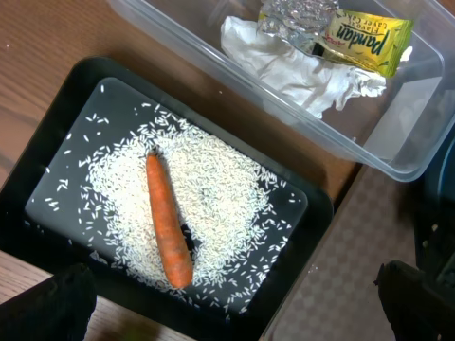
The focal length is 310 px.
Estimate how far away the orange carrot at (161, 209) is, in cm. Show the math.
Physical span ≈ 12.9 cm
Edge pixels: (147, 158), (183, 286)
Apparent span = √((183 - 147)² + (286 - 158)²) = 133 px
Depth = focal length · physical span / apparent span = 310 · 12.9 / 133 = 30.1 cm
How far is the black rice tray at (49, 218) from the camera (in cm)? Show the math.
Physical span ≈ 28.2 cm
Edge pixels: (31, 139), (287, 292)
Apparent span = √((287 - 31)² + (292 - 139)²) = 298 px
Depth = focal length · physical span / apparent span = 310 · 28.2 / 298 = 29.3 cm
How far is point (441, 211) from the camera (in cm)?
28.6
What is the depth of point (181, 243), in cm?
29.7
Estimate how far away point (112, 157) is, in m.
0.299
